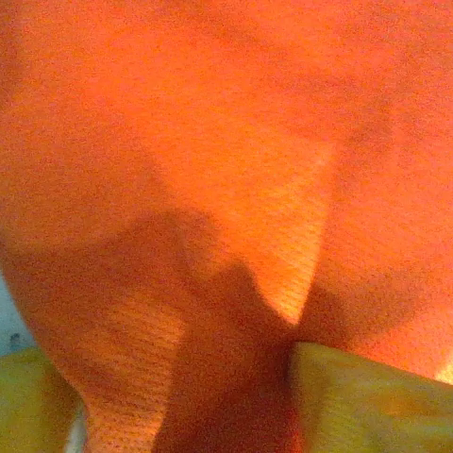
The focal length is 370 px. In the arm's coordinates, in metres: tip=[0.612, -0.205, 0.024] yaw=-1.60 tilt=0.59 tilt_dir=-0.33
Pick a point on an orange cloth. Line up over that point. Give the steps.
Orange cloth: pixel (211, 183)
Where the gripper would land: (182, 360)
Offset right in the image ≈ 0.007 m
Offset up in the image ≈ 0.044 m
Image right, in the arm's axes = (cos(yaw), sin(yaw)) = (cos(-1.60), sin(-1.60)) = (-0.029, -1.000)
Image up, in the arm's axes = (-sin(yaw), cos(yaw)) = (1.000, -0.029)
Move = offset right · image right + offset up · image up = 0.007 · (-0.029, -1.000) + 0.044 · (1.000, -0.029) = (0.044, -0.008) m
Goal = tip + move = (0.612, -0.205) + (0.044, -0.008) = (0.656, -0.213) m
Length of the move = √(0.044² + (-0.008)²) = 0.045 m
Lined up already (within 0.02 m)? 0.045 ≥ 0.02, so no
